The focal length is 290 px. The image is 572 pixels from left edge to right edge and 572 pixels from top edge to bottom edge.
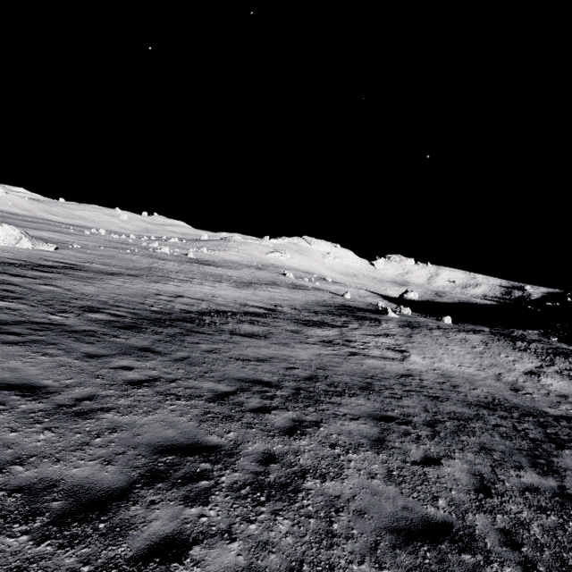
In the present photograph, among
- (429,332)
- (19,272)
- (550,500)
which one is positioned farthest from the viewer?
(429,332)

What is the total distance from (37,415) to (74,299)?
12133 mm

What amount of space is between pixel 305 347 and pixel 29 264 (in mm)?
22961

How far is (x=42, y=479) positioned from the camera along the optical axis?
12.8 feet

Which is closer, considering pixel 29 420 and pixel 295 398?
pixel 29 420

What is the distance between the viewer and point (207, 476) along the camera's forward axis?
15.1 ft

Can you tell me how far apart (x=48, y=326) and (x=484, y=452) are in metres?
14.5

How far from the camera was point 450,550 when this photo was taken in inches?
164

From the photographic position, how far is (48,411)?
213 inches

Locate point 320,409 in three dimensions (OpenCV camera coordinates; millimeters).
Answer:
(982, 3534, 8164)

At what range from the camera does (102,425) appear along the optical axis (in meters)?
5.34

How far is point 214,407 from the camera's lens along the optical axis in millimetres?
6996

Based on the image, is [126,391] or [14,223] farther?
[14,223]

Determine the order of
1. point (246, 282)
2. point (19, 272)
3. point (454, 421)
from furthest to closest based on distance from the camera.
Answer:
point (246, 282) > point (19, 272) > point (454, 421)

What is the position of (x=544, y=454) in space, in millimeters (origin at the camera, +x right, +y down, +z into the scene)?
(7457, 4855, 8242)

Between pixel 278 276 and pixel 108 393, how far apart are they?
60.6m

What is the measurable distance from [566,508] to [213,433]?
732 centimetres

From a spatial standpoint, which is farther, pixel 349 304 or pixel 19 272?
pixel 349 304

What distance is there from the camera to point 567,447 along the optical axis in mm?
9180

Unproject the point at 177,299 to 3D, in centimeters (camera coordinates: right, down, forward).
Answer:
(-815, 104, 2147)

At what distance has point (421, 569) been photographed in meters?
3.74

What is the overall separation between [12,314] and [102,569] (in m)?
11.7

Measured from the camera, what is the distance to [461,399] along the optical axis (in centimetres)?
1209
